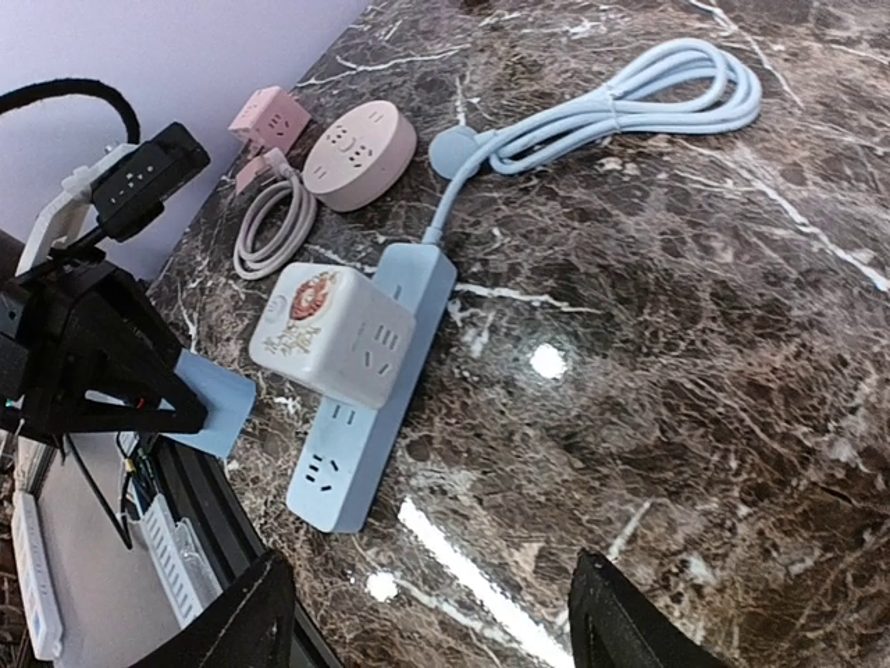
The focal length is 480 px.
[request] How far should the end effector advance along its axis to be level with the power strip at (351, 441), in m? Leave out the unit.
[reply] 0.139
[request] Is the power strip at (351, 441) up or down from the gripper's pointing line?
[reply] down
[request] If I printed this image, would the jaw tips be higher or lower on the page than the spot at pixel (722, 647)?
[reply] higher
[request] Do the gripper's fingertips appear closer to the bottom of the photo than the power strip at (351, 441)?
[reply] yes
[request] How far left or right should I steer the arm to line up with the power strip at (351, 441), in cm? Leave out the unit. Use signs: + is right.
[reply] -4.4
